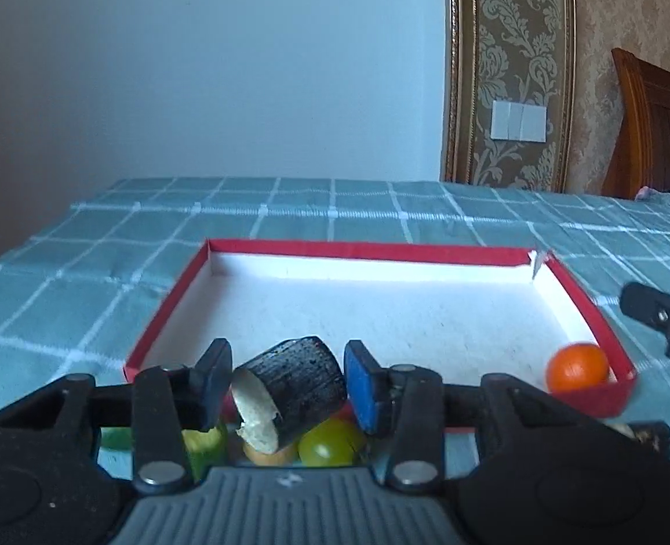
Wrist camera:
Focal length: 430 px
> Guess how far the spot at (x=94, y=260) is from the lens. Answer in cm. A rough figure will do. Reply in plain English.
Its depth is about 40 centimetres.
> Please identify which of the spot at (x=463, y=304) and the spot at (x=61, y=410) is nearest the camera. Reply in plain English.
Looks like the spot at (x=61, y=410).
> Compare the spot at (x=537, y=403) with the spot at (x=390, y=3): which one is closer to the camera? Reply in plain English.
The spot at (x=537, y=403) is nearer.
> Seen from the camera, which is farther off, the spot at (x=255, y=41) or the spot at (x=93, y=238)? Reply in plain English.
The farther one is the spot at (x=255, y=41).
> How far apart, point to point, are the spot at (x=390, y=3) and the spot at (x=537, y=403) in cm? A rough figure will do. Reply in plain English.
Around 91 centimetres, point to point.
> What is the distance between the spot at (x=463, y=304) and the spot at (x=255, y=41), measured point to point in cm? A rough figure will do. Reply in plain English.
The distance is about 69 centimetres.
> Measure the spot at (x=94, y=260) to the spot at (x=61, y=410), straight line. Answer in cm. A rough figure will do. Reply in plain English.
Looks like 38 centimetres.
